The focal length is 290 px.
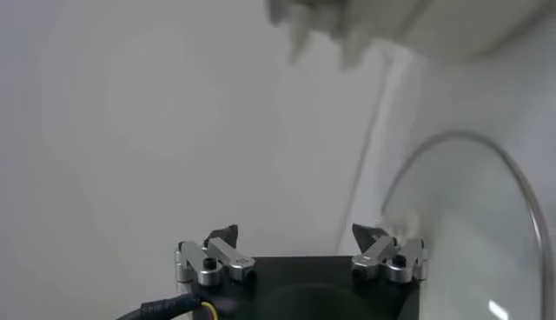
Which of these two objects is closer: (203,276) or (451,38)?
(203,276)

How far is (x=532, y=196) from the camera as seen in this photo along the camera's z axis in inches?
8.07

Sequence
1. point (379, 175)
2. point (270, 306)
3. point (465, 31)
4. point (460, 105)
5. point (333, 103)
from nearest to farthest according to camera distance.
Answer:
point (270, 306) → point (465, 31) → point (460, 105) → point (379, 175) → point (333, 103)

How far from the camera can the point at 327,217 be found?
2.173ft

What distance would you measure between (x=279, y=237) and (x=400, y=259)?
0.534 meters

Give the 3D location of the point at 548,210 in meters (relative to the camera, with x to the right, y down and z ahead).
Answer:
(0.182, 0.031, 0.191)

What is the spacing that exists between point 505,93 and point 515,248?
143 mm

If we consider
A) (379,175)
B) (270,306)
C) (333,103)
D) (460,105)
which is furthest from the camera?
(333,103)

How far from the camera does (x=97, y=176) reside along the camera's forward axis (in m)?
0.671

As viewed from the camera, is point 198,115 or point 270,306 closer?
point 270,306

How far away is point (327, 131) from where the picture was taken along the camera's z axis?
63.6 centimetres

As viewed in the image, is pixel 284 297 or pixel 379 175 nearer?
pixel 284 297

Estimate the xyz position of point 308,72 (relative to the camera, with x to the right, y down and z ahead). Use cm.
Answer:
(6.7, -19.9, 62.1)

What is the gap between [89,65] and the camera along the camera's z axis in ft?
2.072

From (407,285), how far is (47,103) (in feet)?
2.631

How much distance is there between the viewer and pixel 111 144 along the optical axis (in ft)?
2.166

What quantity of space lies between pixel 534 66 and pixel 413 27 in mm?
105

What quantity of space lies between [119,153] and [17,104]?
25.3cm

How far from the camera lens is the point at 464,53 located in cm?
25.2

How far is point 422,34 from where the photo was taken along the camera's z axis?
243mm

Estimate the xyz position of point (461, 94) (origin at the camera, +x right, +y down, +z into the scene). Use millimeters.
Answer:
(217, -83, 335)

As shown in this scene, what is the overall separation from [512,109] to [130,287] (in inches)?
31.87

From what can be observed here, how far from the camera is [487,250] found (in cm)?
23.0
